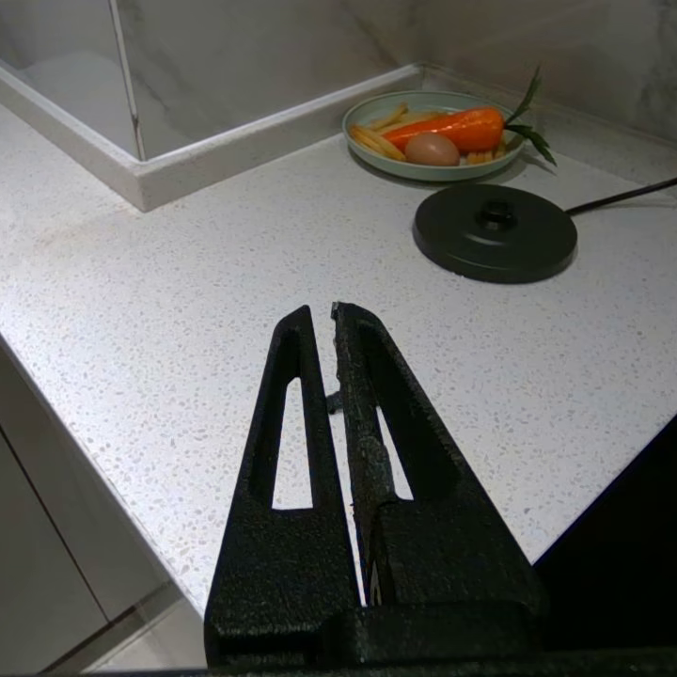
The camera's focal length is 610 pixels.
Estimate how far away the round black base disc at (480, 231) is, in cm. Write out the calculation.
True size ≈ 13.7 cm
Opposite edges: (414, 221), (574, 246)
Size in the image = sqrt((574 - 414)^2 + (246 - 221)^2) = 162 px
Distance = focal length * true size / size in the image = 610 * 13.7 / 162 = 51.6 cm
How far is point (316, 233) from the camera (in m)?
0.570
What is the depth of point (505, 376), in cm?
43.1
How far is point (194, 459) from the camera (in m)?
0.386
